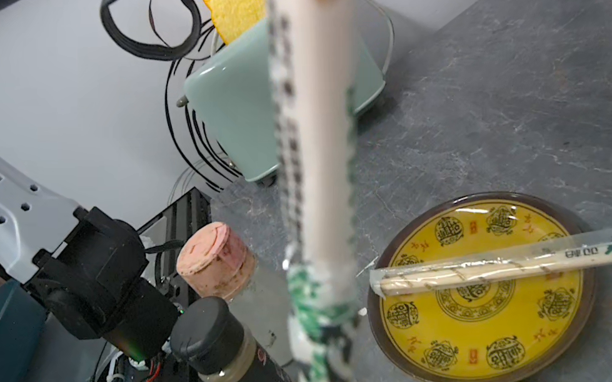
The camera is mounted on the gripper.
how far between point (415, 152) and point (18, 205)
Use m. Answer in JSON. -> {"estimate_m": 0.363}
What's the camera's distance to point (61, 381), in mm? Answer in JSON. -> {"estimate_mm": 512}
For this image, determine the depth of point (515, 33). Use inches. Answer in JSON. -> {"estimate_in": 19.8}
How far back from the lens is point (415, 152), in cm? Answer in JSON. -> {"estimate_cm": 44.4}
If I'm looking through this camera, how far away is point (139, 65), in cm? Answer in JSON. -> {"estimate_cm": 63.3}
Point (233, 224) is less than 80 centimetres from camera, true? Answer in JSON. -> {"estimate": true}
